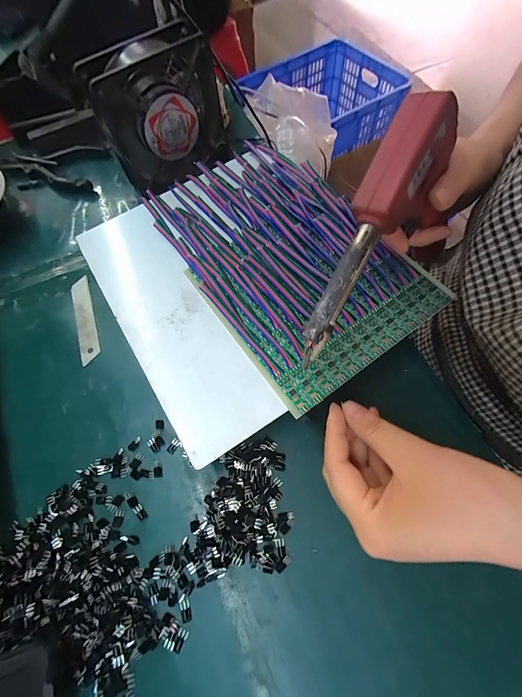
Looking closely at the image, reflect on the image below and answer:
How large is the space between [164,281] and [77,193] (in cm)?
21.1

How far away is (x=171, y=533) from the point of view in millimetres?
224

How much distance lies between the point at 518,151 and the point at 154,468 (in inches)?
13.94

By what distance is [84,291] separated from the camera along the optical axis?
1.034 feet

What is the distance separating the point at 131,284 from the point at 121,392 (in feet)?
0.32

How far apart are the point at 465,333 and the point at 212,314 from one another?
0.805 ft

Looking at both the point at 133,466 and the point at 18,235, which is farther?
the point at 18,235

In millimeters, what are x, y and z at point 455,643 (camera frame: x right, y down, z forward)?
(119, 181, 187)

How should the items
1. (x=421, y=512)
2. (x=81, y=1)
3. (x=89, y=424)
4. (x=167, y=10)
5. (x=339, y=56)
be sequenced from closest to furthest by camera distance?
(x=421, y=512) < (x=89, y=424) < (x=81, y=1) < (x=167, y=10) < (x=339, y=56)

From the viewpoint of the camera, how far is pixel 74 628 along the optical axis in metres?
0.20

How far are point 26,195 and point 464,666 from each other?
1.951ft

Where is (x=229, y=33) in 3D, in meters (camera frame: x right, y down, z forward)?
(-0.116, -1.175, 1.137)

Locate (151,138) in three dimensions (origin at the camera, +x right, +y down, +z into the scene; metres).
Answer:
(-0.113, -0.216, 0.314)

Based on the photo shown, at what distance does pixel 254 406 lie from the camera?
0.23 metres

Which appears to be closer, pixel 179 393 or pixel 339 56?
pixel 179 393

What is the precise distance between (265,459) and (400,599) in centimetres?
12.3

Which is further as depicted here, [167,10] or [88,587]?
[167,10]

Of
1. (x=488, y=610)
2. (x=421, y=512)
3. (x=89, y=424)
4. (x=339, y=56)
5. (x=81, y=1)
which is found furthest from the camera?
(x=339, y=56)

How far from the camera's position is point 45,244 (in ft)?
1.13

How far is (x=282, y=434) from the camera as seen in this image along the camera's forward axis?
0.815ft

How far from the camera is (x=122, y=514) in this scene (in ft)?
0.75

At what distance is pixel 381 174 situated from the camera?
7.25 inches

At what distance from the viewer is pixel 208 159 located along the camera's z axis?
37.1cm
